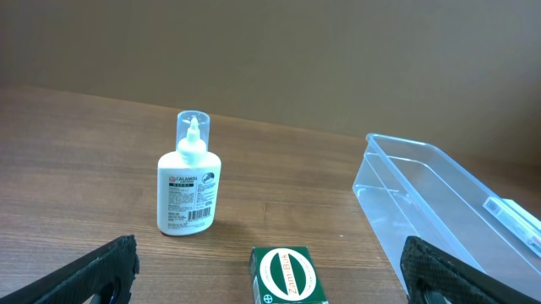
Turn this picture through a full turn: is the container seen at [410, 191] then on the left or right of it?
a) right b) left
a)
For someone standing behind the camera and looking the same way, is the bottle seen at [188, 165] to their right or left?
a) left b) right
a)
